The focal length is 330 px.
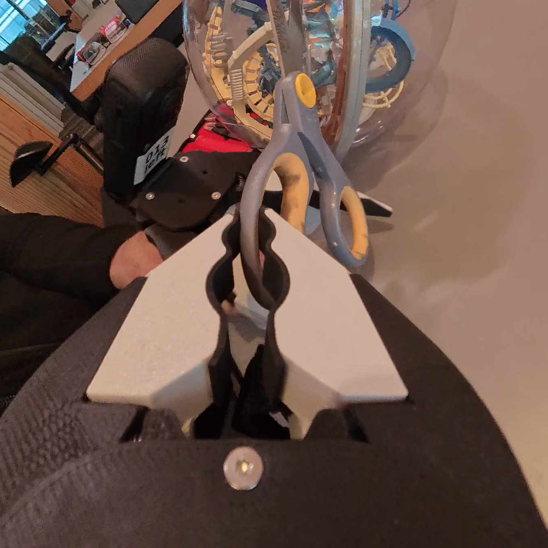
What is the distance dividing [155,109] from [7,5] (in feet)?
22.927

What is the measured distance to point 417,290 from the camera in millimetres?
224

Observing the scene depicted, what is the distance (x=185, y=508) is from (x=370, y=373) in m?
0.042

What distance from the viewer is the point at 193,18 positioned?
17.9cm

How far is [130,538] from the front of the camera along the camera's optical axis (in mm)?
45

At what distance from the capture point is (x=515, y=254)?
0.206 meters

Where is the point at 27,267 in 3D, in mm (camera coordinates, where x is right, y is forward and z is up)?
(-267, 330, 9)

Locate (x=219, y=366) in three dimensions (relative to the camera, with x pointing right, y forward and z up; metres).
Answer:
(-0.012, 0.073, -0.019)

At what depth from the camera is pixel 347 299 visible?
0.089 meters

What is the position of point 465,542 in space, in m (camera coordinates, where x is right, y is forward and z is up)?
(0.024, 0.049, -0.034)

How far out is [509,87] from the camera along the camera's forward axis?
0.254 meters

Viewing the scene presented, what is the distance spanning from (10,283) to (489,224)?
0.402 metres

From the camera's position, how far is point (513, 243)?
20.9 cm

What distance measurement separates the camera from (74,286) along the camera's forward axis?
32.2 cm

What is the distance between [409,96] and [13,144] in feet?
2.703

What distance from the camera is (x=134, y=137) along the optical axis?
0.516 ft

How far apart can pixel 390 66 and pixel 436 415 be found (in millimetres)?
168

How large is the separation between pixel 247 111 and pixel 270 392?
0.163 meters
